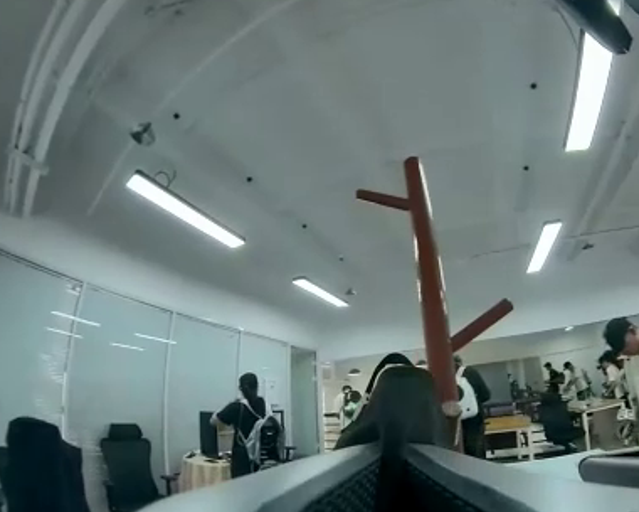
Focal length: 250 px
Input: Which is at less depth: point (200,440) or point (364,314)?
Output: point (200,440)
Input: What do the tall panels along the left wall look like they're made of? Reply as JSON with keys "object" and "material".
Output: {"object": "left wall panels", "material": "glass"}
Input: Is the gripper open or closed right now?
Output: Can't tell from this view
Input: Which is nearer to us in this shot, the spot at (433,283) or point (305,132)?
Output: the spot at (433,283)
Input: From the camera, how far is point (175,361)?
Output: approx. 2.87 m
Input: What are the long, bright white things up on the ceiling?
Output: They are linear light fixtures that are switched on.
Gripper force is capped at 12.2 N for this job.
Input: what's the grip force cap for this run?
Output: 12.2 N
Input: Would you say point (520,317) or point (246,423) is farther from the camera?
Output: point (520,317)
